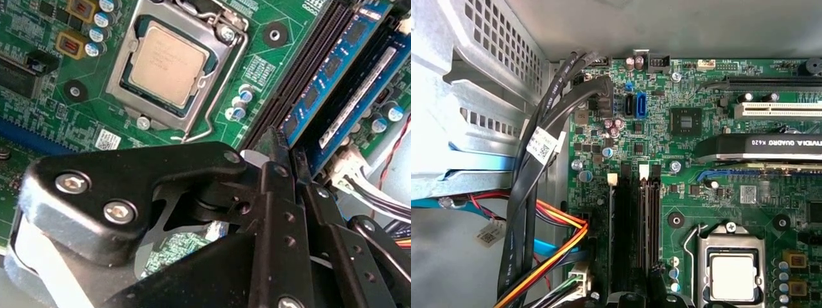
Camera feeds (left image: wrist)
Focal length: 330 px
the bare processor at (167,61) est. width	0.030 metres
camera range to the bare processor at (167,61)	0.155 metres
